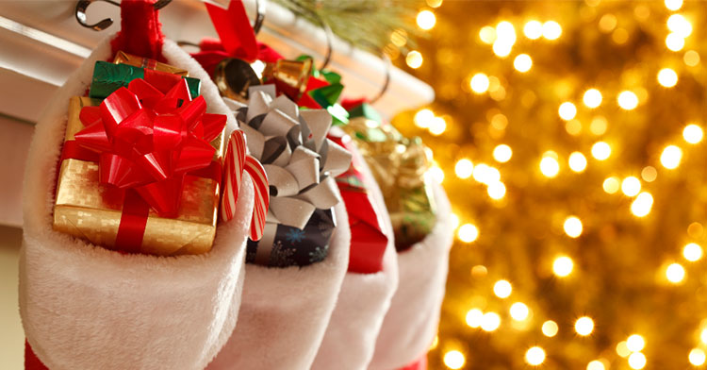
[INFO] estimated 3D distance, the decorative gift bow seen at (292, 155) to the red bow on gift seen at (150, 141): 0.146 m
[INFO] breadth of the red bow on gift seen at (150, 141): 0.080 m
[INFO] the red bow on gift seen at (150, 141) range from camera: 0.483 m
